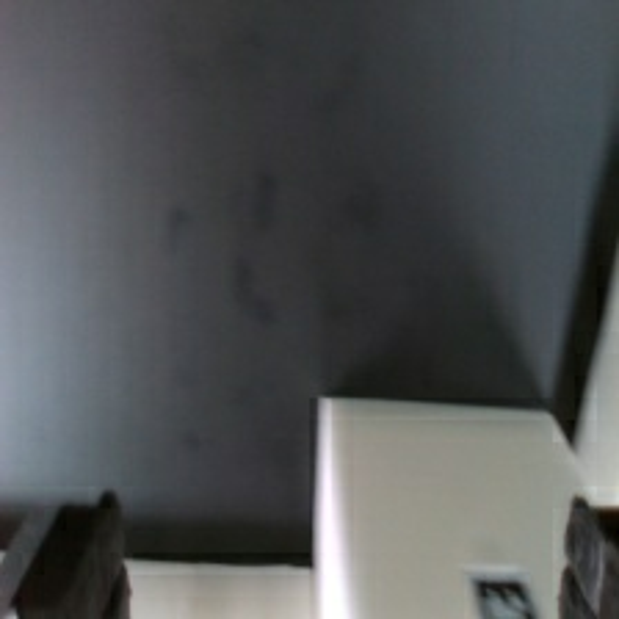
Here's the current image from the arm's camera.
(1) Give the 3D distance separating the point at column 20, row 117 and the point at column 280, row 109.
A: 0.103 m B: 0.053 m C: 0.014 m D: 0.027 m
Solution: A: 0.103 m
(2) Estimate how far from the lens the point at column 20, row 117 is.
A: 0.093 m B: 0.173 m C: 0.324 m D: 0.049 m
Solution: B: 0.173 m
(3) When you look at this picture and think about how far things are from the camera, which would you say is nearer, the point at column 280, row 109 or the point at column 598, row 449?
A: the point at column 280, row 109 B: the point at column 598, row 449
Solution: A: the point at column 280, row 109
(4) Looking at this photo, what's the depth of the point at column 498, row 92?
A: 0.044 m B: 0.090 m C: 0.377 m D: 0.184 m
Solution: D: 0.184 m
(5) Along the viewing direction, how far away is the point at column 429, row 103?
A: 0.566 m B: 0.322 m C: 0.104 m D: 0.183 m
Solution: D: 0.183 m
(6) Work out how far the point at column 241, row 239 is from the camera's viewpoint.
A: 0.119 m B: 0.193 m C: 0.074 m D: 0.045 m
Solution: B: 0.193 m
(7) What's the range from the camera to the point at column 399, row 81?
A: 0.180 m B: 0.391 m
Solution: A: 0.180 m
